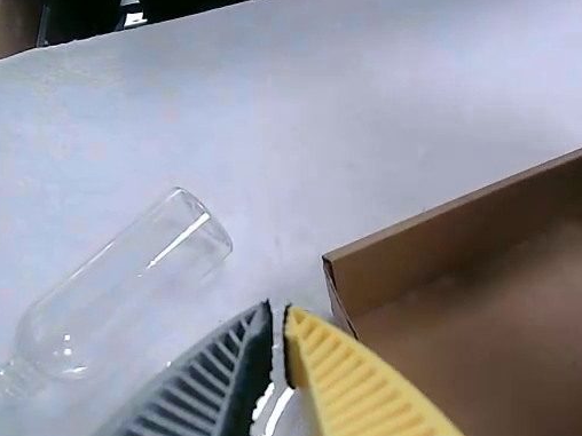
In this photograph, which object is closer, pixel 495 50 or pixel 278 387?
pixel 278 387

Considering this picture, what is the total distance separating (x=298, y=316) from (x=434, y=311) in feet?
0.389

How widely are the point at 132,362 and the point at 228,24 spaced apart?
26.8 centimetres

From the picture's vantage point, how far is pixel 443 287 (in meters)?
0.237

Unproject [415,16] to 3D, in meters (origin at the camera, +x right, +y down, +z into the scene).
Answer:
(0.091, -0.147, 0.380)

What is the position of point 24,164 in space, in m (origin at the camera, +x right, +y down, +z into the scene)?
(-0.163, -0.033, 0.325)

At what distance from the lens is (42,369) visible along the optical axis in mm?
237

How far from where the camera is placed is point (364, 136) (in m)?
0.309

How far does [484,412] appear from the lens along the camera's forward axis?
20.1cm

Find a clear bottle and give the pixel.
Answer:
(115, 292)

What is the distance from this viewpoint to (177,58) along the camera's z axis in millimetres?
377

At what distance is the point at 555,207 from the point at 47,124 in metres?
0.308

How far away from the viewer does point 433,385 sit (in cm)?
21.0

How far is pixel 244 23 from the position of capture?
396 mm

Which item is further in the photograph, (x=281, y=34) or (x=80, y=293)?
(x=281, y=34)

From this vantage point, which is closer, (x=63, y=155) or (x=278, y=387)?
(x=278, y=387)

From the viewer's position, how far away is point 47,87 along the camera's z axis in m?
0.372

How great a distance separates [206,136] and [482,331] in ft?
0.646
